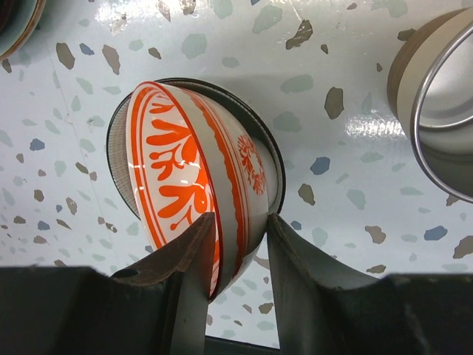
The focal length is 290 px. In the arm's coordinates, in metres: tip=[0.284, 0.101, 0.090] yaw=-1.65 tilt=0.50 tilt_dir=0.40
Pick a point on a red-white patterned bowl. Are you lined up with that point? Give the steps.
Red-white patterned bowl: at (185, 170)
Going straight down, the gripper lands at: (239, 216)
Error right in the image ≈ -0.046 m
Error up in the image ≈ 0.006 m
Image right, in the arm's axes = (cos(yaw), sin(yaw)) = (cos(-1.65), sin(-1.65)) = (-0.079, -0.997)
Image up, in the arm's axes = (-sin(yaw), cos(yaw)) = (0.997, -0.079)
Move = error right × image right + error up × image up = -0.046 × (-0.079, -0.997) + 0.006 × (0.997, -0.079) = (0.010, 0.045) m
Target = tip + move = (0.284, 0.101) + (0.010, 0.045) = (0.294, 0.146) m
Distance to move = √(0.010² + 0.045²) = 0.046 m
Lined up (within 0.02 m)? 0.046 ≥ 0.02, so no
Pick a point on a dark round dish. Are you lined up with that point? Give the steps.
Dark round dish: at (117, 151)
Going straight down, the gripper lands at: (239, 216)
Error right in the image ≈ -0.084 m
Error up in the image ≈ 0.020 m
Image right, in the arm's axes = (cos(yaw), sin(yaw)) = (cos(-1.65), sin(-1.65)) = (-0.079, -0.997)
Image up, in the arm's axes = (-sin(yaw), cos(yaw)) = (0.997, -0.079)
Move = error right × image right + error up × image up = -0.084 × (-0.079, -0.997) + 0.020 × (0.997, -0.079) = (0.027, 0.082) m
Target = tip + move = (0.284, 0.101) + (0.027, 0.082) = (0.311, 0.183) m
Distance to move = √(0.027² + 0.082²) = 0.086 m
Lined up (within 0.02 m)? 0.086 ≥ 0.02, so no
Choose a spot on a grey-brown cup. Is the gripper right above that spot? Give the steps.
Grey-brown cup: at (436, 96)
Going straight down, the gripper lands at: (239, 216)
Error right in the image ≈ 0.102 m
Error up in the image ≈ 0.052 m
Image right, in the arm's axes = (cos(yaw), sin(yaw)) = (cos(-1.65), sin(-1.65)) = (-0.079, -0.997)
Image up, in the arm's axes = (-sin(yaw), cos(yaw)) = (0.997, -0.079)
Move = error right × image right + error up × image up = 0.102 × (-0.079, -0.997) + 0.052 × (0.997, -0.079) = (0.044, -0.106) m
Target = tip + move = (0.284, 0.101) + (0.044, -0.106) = (0.328, -0.005) m
Distance to move = √(0.044² + (-0.106)²) = 0.115 m
Lined up (within 0.02 m)? 0.115 ≥ 0.02, so no
